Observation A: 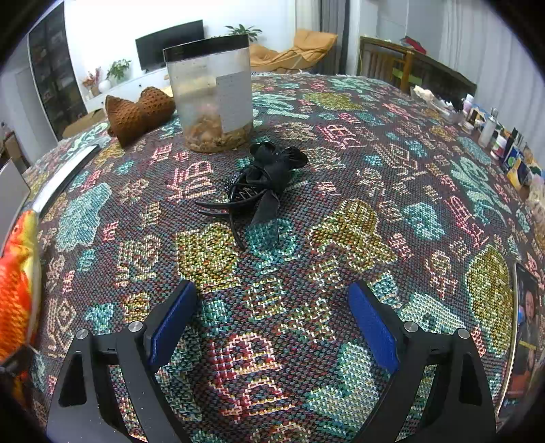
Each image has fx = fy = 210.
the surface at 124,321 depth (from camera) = 4.0 inches
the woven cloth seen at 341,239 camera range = 5.2 inches
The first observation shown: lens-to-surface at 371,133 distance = 9.0 inches
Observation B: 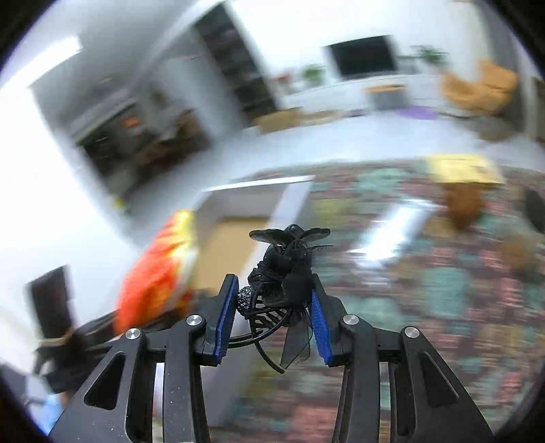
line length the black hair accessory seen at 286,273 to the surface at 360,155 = 68.5 inches
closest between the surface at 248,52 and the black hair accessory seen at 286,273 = The black hair accessory seen at 286,273
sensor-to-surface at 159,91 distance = 117.4 inches
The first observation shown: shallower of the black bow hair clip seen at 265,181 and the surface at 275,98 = The black bow hair clip seen at 265,181
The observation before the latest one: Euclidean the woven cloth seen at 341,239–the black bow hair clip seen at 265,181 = 2.5 inches
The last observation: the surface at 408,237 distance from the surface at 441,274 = 3.9 inches
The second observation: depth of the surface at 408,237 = 12.9 inches
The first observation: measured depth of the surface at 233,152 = 8.0 inches
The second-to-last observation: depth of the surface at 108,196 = 6.8 inches
